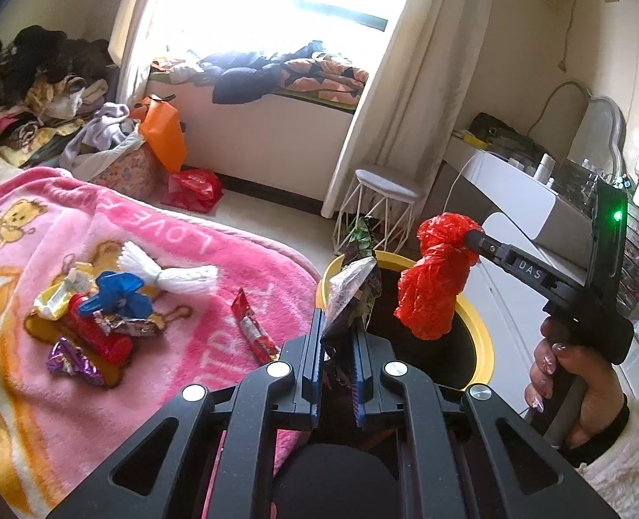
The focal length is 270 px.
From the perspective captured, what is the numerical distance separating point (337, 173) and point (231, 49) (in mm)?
1074

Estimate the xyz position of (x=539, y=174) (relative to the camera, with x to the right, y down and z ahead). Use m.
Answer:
(0.836, -0.323, 0.751)

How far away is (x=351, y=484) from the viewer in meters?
0.163

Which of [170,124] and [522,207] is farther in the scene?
[170,124]

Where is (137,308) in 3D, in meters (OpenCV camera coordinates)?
(-0.185, 0.050, 0.228)

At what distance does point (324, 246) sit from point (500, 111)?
1.246m

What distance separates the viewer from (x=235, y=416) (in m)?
0.060

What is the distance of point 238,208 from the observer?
148.2 cm

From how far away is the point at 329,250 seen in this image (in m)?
1.375

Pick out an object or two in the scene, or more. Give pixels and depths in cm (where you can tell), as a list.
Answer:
- dark green snack wrapper (355,281): 11.1 cm
- purple foil wrapper (70,361)
- white tied bag (174,272): 28.2 cm
- red stick wrapper (253,326): 27.5 cm
- bin (483,339): 33.7 cm
- pink blanket (165,237): 35.8 cm

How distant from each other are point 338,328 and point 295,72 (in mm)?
1485

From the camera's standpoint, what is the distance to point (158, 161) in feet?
4.084

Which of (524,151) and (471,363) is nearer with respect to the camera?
(471,363)

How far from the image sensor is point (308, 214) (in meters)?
1.614

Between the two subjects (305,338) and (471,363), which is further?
(471,363)

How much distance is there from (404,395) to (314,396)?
0.027 metres

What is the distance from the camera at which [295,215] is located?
5.143 ft

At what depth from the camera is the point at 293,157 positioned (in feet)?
4.772
